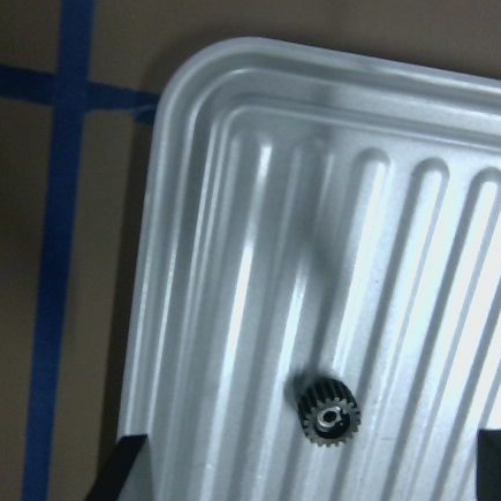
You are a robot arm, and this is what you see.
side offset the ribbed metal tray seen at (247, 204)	2 cm to the left
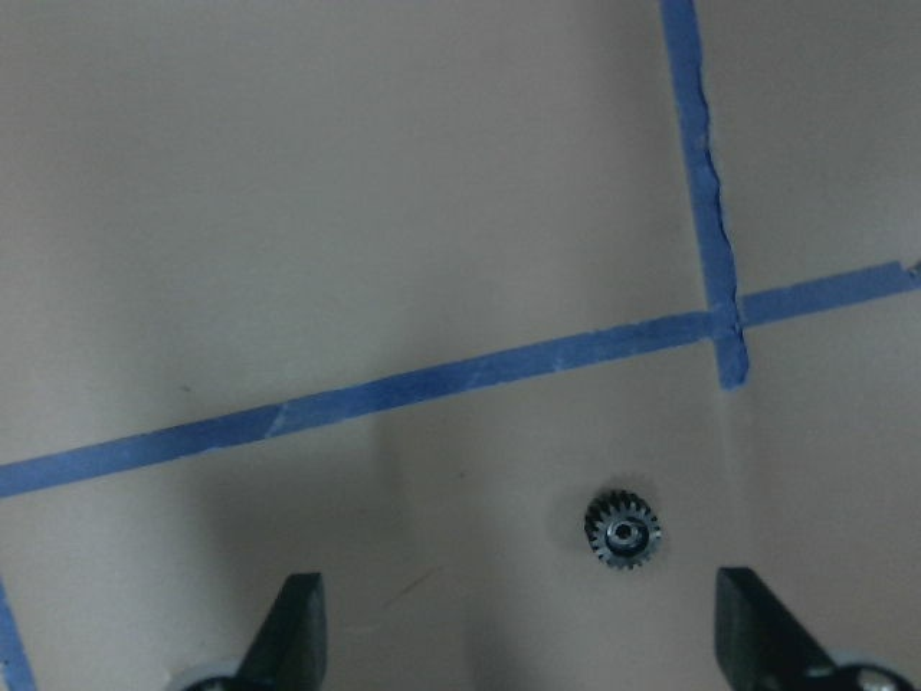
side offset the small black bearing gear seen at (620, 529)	4 cm to the right
